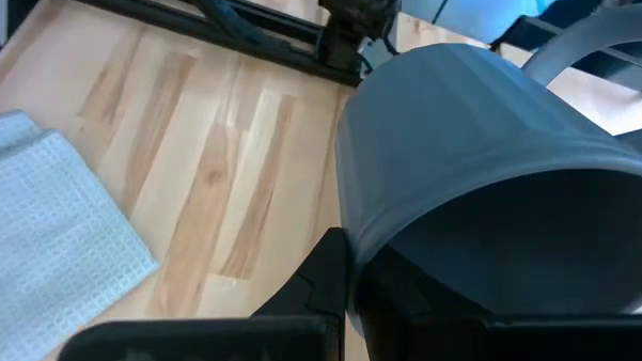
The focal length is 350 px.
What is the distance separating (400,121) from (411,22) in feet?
1.813

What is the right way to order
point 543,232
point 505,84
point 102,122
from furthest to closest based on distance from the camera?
point 102,122, point 543,232, point 505,84

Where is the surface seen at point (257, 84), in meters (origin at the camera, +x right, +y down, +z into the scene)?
(-0.080, -0.121, 0.443)

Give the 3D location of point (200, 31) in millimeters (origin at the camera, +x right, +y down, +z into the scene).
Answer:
(-151, -186, 434)

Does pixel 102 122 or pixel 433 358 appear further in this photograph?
pixel 102 122

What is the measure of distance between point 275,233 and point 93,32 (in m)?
0.320

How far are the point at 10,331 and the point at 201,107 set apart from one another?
0.875ft

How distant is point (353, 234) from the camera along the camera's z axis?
0.092 meters

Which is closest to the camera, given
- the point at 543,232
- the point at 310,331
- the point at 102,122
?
the point at 310,331

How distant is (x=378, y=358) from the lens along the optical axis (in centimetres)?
7.8

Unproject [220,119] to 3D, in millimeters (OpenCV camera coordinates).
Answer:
(-118, -72, 410)

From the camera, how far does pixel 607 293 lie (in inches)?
4.10

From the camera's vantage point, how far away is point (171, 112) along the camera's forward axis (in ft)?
1.301

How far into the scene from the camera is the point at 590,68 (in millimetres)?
381

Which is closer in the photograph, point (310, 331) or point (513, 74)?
point (310, 331)

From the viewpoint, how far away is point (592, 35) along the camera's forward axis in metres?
0.111

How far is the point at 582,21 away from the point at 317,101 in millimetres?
363

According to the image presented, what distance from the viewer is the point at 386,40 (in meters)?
0.476

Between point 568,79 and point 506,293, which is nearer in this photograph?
point 506,293

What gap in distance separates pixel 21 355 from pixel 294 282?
0.315 meters

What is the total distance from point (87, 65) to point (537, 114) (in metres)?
0.454

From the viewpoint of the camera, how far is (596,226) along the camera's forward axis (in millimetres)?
108

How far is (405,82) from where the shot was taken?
11.0 centimetres
